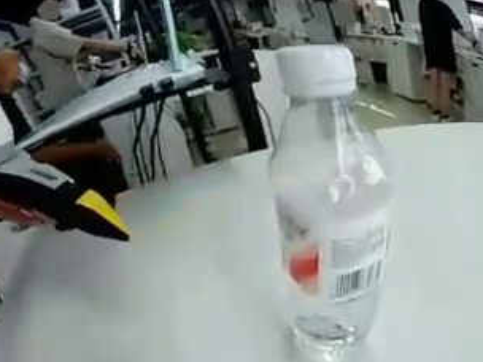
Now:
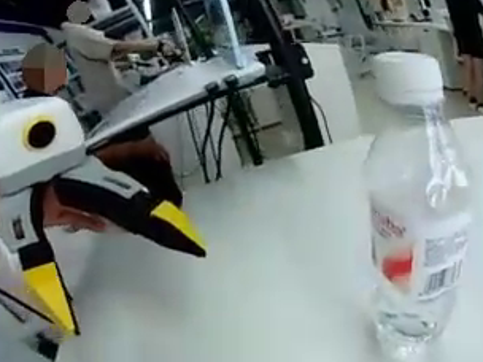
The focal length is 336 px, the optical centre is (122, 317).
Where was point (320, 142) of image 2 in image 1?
[263, 144]
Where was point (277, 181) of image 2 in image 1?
[213, 182]
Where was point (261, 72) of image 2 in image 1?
[200, 75]
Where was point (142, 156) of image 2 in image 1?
[93, 157]
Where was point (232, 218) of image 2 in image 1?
[165, 218]
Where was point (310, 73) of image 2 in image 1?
[257, 77]
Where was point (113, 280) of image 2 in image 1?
[45, 279]
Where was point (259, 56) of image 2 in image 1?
[207, 60]
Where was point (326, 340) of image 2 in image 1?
[247, 340]
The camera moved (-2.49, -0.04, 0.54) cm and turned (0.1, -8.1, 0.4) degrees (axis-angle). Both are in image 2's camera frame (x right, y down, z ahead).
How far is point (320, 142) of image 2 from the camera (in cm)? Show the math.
Match in image 1: (263, 144)
Lens distortion: too large to triangulate
Depth ~ 44.5 cm
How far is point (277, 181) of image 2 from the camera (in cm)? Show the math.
Match in image 1: (213, 182)
Lens distortion: too large to triangulate
Depth ~ 37.4 cm
